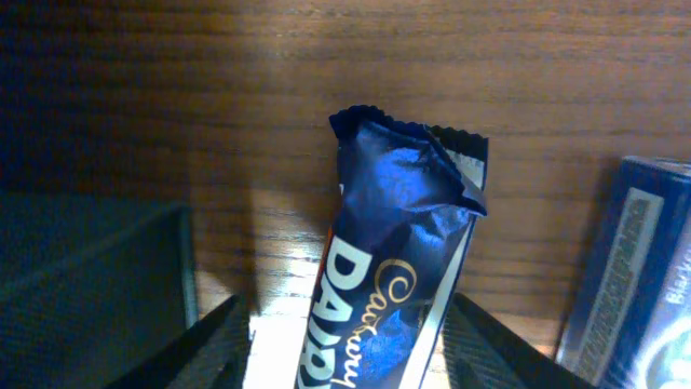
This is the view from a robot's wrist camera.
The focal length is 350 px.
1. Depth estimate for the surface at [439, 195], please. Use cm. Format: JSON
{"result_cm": 6.5}
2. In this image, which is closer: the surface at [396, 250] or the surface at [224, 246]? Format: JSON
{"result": "surface at [396, 250]"}
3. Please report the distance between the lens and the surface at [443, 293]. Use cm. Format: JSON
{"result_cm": 8.3}
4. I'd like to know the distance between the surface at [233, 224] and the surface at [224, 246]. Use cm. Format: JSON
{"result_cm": 0.8}
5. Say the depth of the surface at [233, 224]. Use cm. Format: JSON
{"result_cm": 9.6}
